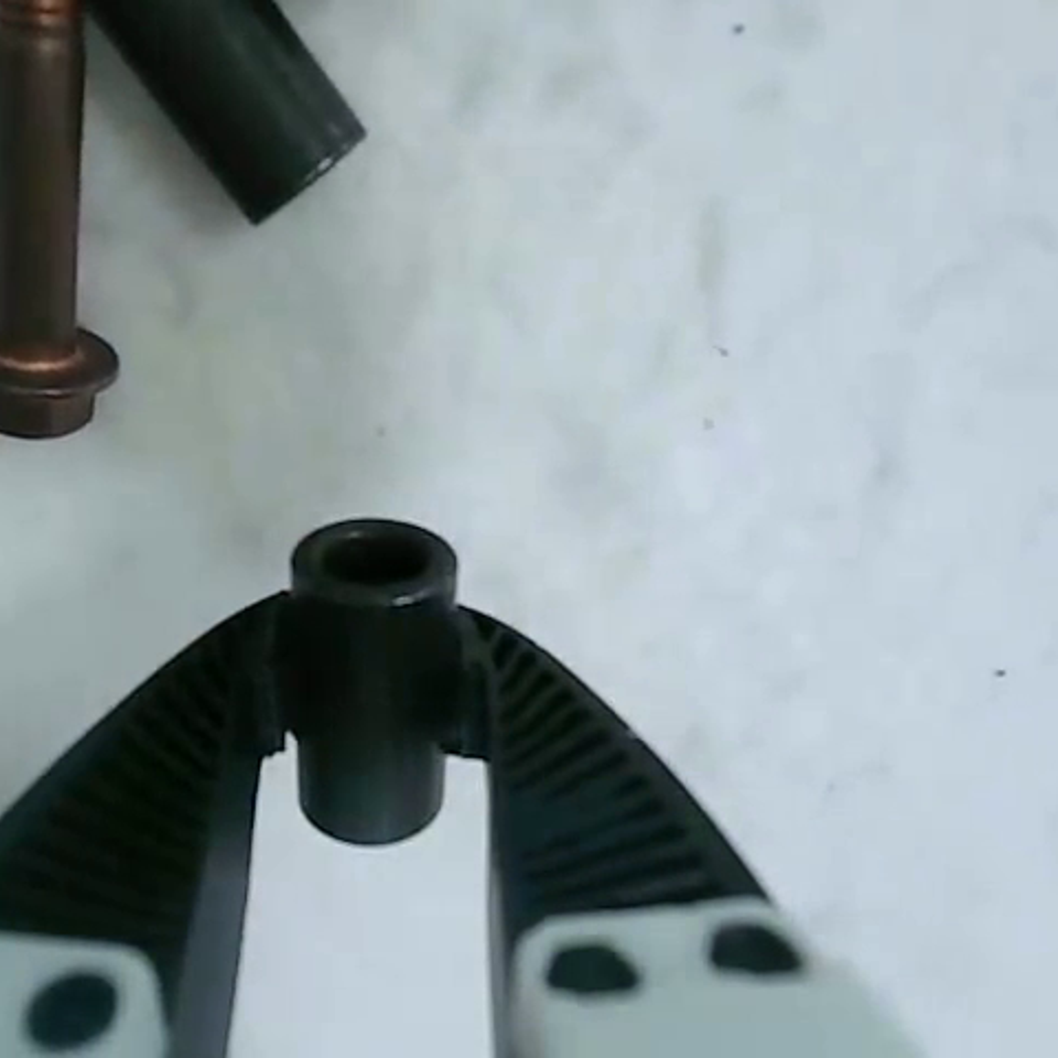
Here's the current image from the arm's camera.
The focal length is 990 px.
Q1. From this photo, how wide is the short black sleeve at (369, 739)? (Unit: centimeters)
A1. about 2.6 centimeters

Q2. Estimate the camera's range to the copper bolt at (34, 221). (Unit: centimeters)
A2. about 11.9 centimeters

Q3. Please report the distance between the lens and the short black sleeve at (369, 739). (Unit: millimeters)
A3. about 122 millimeters

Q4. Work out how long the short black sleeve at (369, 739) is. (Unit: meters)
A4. about 0.042 meters

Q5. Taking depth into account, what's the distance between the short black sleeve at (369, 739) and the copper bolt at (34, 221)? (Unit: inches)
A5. about 2.9 inches

